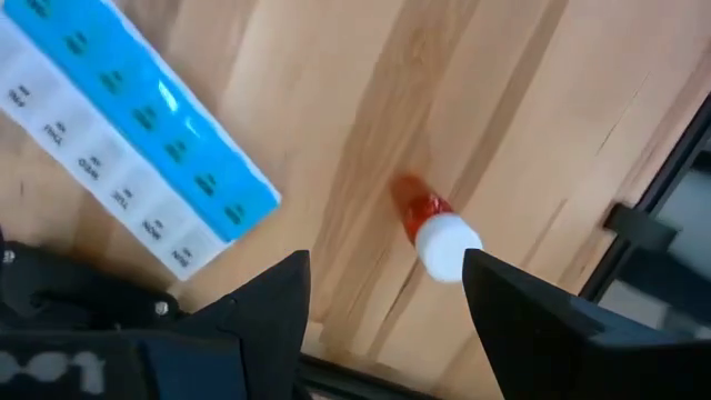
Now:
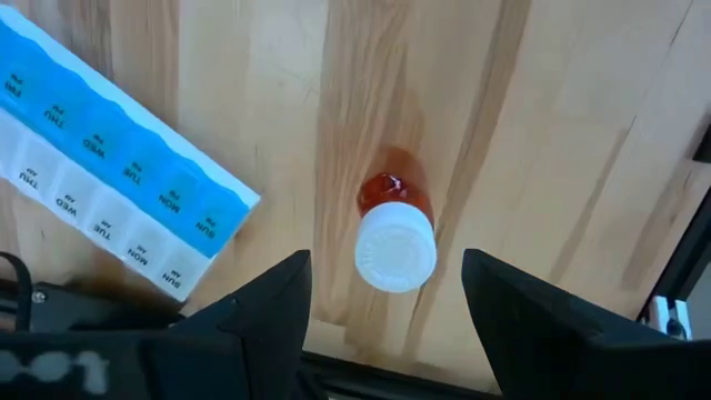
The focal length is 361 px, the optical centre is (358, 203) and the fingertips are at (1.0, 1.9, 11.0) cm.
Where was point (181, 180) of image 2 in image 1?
[221, 166]
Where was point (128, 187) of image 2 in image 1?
[164, 162]
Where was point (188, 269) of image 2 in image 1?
[201, 250]
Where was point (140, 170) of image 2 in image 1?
[183, 149]
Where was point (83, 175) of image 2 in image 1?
[118, 141]
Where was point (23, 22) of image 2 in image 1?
out of view
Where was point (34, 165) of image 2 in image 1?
[66, 120]
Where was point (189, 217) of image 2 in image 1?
[220, 201]
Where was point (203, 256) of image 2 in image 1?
[221, 240]
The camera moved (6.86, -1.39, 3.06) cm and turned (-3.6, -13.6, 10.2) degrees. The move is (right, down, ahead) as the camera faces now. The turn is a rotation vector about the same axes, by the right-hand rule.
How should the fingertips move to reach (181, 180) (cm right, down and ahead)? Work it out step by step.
In image 1: (221, 166)
Lens distortion: small
Without the rotation = (221, 166) rotated by (3.6, 13.6, -10.2) degrees = (306, 162)
Parallax in x = 306 - 181 = 125 px
Pixels from centre = 306 - 358 = -52 px
Depth = (focal length · move right - pixels from centre · move ahead) / parallax = (361 · 6.86 - (-52) · 3.06) / 125 = (2476.46 - (-159.12)) / 125 = 2635.58 / 125 = 21.1 cm
Right of the camera = (x - centre x) · depth / focal length = (181 - 358) · 21.1 / 361 = -10.3 cm
Down from the camera = (y - centre y) · depth / focal length = (180 - 203) · 21.1 / 361 = -1.3 cm
From the fingertips = (right, down, depth) - fingertips = (-10.3, -1.3, 21.1) - (1.0, 1.9, 11.0) = (-11.3, -3.2, 10.1) cm
Between the fingers? no
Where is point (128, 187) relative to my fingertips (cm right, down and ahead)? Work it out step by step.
In image 1: (164, 162)
Lens distortion: small
Without the rotation = (164, 162) rotated by (3.6, 13.6, -10.2) degrees = (257, 169)
Parallax in x = 257 - 128 = 129 px
Pixels from centre = 257 - 358 = -101 px
Depth = (focal length · move right - pixels from centre · move ahead) / parallax = (361 · 6.86 - (-101) · 3.06) / 129 = (2476.46 - (-309.06)) / 129 = 2785.52 / 129 = 21.6 cm
Right of the camera = (x - centre x) · depth / focal length = (128 - 358) · 21.6 / 361 = -13.8 cm
Down from the camera = (y - centre y) · depth / focal length = (187 - 203) · 21.6 / 361 = -1.0 cm
From the fingertips = (right, down, depth) - fingertips = (-13.8, -1.0, 21.6) - (1.0, 1.9, 11.0) = (-14.8, -2.9, 10.6) cm
Between the fingers? no
